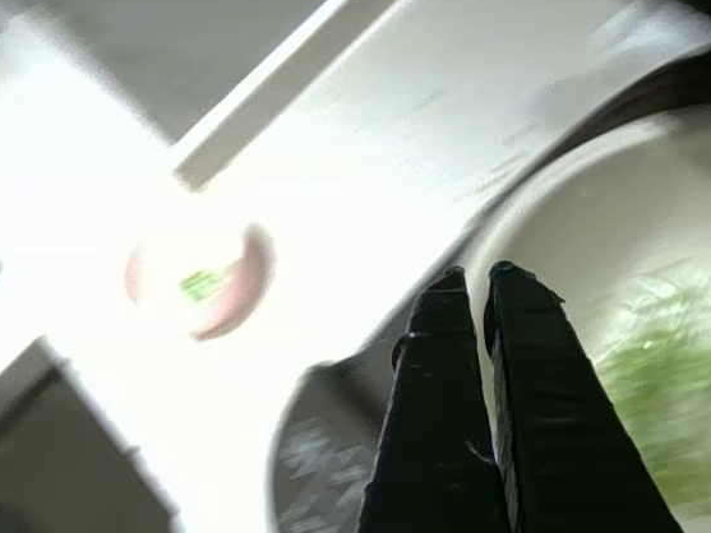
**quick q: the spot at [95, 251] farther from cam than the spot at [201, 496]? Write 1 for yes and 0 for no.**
1

